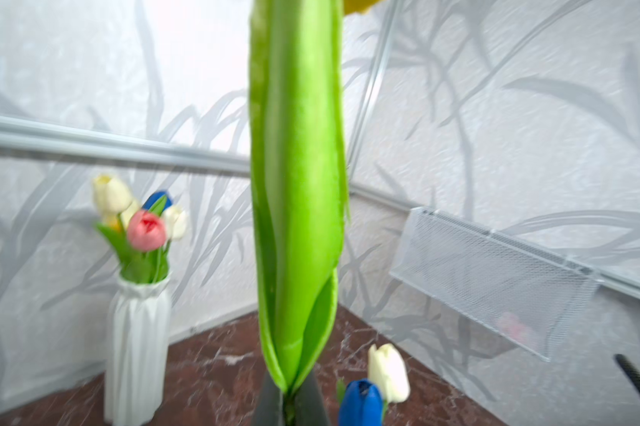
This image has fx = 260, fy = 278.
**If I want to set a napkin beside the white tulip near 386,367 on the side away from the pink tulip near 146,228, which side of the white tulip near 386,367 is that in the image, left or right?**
right

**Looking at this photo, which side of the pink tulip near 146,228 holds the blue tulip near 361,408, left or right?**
right

